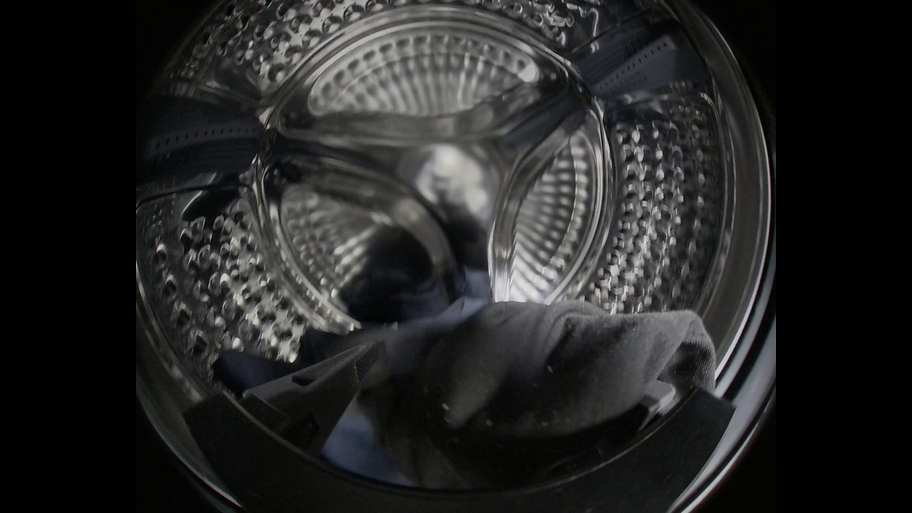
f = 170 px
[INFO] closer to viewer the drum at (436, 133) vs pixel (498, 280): The drum at (436, 133).
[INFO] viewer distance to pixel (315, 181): 15 cm.
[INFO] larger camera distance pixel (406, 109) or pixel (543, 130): Pixel (543, 130).
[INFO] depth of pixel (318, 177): 15 cm.
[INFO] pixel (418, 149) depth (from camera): 15 cm.
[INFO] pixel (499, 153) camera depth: 15 cm.
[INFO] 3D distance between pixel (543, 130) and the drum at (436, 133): 12 cm.
